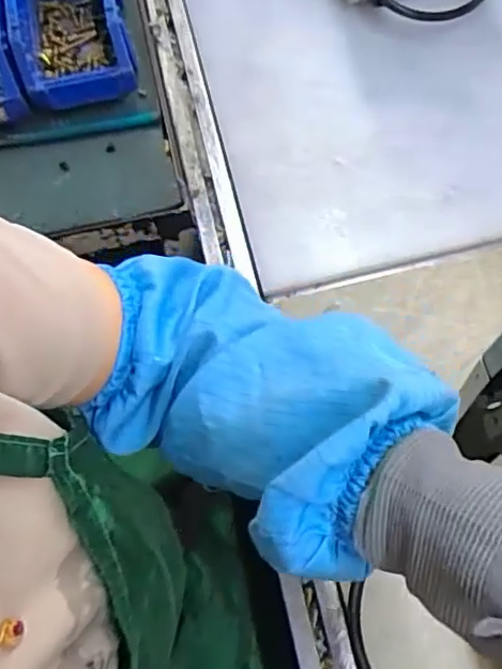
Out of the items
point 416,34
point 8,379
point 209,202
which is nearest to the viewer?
point 8,379

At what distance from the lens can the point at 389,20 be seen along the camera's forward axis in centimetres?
67.3

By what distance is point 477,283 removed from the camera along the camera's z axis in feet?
1.764

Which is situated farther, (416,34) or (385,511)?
(416,34)

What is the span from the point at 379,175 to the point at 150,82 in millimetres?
250

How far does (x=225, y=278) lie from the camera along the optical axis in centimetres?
33.2

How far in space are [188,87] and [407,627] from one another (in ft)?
1.820

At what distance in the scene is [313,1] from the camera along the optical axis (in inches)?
27.55

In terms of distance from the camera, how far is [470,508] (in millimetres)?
200

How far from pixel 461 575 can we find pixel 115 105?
0.572 metres

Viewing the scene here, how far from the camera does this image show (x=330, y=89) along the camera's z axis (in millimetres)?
660

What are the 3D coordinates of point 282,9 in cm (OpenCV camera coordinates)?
(3.6, -35.3, 70.1)

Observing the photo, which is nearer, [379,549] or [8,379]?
[379,549]

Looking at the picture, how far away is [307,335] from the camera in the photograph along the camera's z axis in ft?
0.950

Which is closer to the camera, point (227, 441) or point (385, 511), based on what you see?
point (385, 511)

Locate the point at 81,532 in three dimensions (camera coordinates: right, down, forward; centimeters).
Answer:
(-7.0, 8.3, 26.3)

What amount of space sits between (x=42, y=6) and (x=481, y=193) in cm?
49.0

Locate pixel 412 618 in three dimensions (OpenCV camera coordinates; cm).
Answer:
(12.0, 21.0, 44.8)

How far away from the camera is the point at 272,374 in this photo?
0.280 metres

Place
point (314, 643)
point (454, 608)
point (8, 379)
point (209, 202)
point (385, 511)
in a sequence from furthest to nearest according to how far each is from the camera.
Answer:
point (209, 202)
point (314, 643)
point (8, 379)
point (385, 511)
point (454, 608)

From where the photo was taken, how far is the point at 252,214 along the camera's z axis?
593 mm

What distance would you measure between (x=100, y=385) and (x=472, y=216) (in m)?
0.411

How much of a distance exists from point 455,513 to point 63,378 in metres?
0.179
